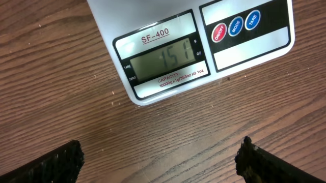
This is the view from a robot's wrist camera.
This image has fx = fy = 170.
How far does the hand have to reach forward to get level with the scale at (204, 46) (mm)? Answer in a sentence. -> In the pointing direction, the distance still to close between the jaws and the scale at (204, 46) is 69mm.
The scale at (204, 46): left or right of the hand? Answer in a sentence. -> To grasp the scale at (204, 46), the jaws have to slide right.
